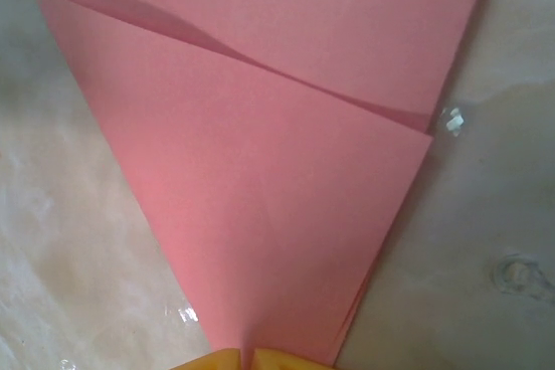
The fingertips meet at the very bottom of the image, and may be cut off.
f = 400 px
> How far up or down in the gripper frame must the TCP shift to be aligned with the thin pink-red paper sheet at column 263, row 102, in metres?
You need 0.060 m up.
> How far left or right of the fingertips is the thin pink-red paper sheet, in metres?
Maybe 0.002 m to the right.
